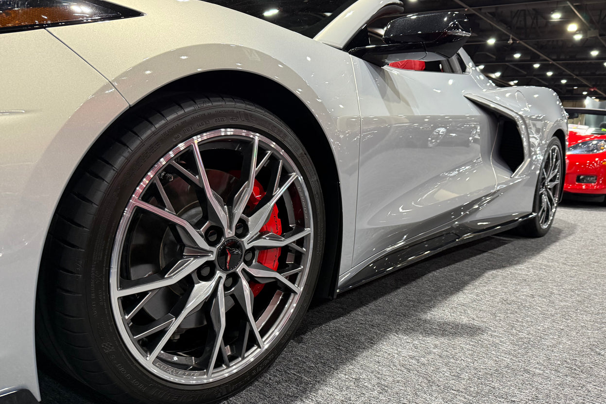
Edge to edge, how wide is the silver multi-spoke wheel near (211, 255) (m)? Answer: I'd put it at 0.54 m.
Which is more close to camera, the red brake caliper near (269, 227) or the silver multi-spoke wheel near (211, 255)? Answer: The silver multi-spoke wheel is the nearer one.
